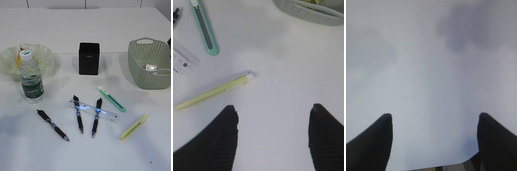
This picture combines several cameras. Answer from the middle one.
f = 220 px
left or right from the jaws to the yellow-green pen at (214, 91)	left
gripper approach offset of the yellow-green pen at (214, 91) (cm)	18.5
